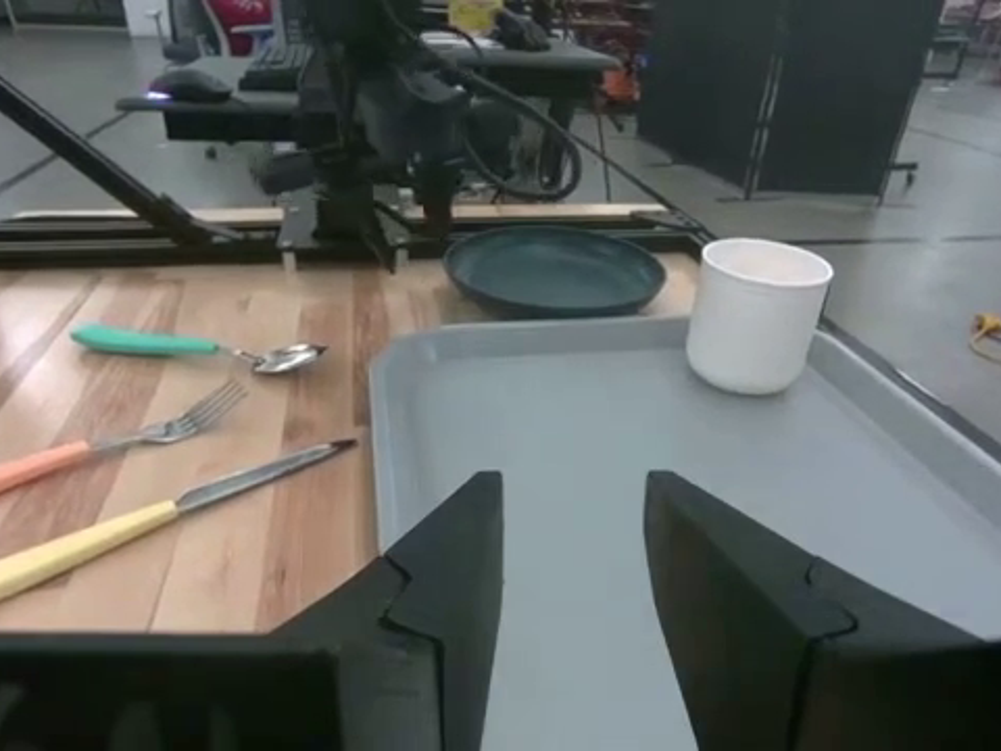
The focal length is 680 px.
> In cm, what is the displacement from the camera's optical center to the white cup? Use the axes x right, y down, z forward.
(16.0, -6.1, 42.8)
